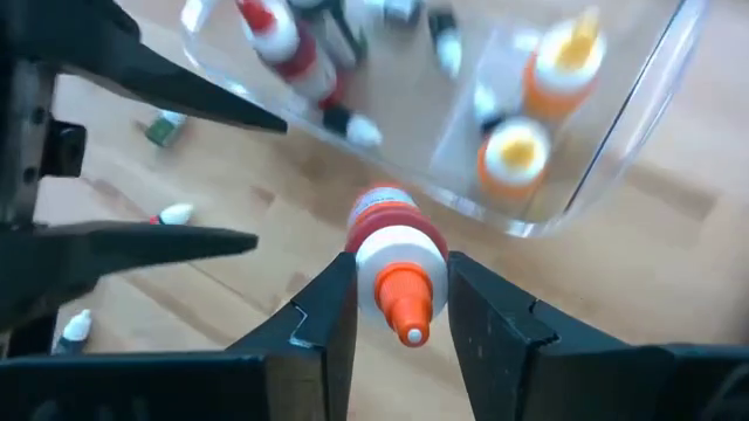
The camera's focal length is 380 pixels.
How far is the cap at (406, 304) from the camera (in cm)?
9.5
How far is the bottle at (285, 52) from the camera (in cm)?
22.5
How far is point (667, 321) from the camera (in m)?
0.239
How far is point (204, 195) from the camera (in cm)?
32.5
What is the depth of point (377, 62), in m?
0.297
